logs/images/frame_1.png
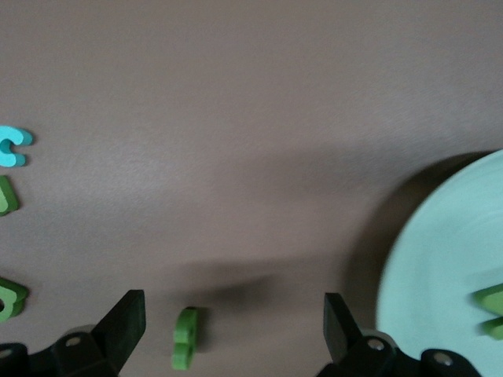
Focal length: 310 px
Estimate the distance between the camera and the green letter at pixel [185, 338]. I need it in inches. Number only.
7.2

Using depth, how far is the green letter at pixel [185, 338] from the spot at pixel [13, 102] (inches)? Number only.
7.3

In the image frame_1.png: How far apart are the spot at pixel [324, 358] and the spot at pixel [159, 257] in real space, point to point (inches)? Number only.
5.1

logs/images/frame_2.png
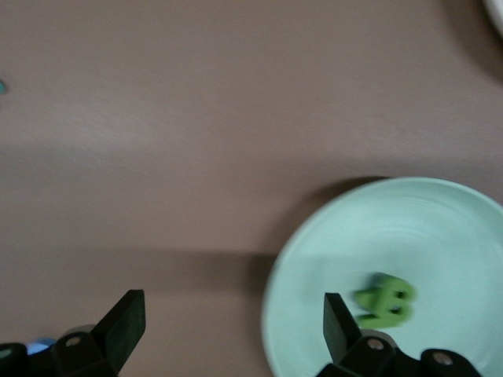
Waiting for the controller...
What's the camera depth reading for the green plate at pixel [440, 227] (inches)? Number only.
8.7

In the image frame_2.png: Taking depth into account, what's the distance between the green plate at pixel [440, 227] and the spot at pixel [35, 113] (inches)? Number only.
11.9

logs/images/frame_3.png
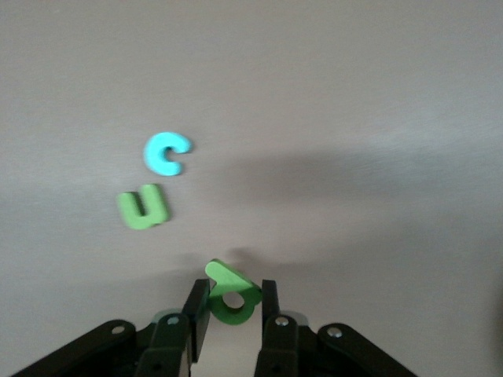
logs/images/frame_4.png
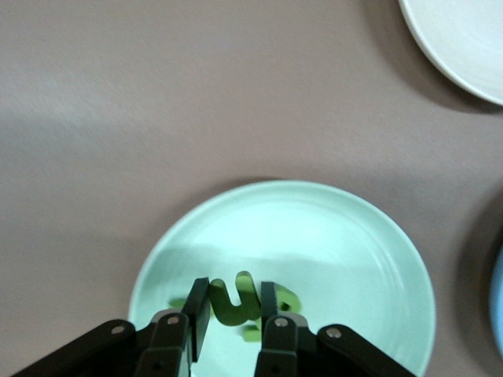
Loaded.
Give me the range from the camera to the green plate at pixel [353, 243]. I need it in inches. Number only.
8.2

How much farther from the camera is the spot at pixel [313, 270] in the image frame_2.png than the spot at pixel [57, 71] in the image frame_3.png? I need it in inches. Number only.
1.9

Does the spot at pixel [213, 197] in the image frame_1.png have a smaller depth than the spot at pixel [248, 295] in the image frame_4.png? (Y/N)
N

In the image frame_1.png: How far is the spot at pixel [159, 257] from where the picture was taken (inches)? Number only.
7.9

